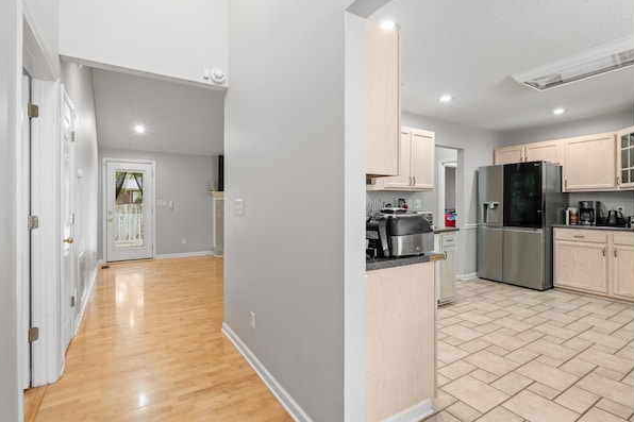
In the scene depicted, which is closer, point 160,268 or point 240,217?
point 240,217

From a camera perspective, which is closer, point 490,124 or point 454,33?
point 454,33

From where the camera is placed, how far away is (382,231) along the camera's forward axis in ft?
6.12

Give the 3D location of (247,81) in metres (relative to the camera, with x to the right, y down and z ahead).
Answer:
(-0.53, -1.00, 2.49)

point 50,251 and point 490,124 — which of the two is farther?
point 490,124

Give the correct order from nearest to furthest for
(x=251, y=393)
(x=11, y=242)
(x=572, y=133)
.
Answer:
(x=11, y=242) < (x=251, y=393) < (x=572, y=133)

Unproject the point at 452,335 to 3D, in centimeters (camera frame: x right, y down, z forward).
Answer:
(128, 117, 303)

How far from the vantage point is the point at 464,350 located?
8.93 feet

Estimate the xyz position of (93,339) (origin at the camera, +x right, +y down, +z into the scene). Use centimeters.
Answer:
(-198, 114, 293)

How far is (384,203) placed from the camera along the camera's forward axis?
14.0ft

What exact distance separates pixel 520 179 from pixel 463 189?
2.65 feet

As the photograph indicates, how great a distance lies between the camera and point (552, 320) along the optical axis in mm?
3413

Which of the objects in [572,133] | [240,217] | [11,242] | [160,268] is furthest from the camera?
[160,268]

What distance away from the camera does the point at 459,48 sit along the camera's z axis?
2.69 meters

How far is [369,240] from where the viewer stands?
1.94m

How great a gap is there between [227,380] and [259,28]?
2477 mm

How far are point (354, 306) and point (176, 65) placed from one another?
2.32 metres

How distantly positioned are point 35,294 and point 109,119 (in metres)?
4.27

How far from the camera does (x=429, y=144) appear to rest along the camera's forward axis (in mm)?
4189

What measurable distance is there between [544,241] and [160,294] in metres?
5.32

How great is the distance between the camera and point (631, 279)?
3853 millimetres

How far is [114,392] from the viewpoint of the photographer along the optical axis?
6.98ft

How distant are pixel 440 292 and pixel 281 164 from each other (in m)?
2.73
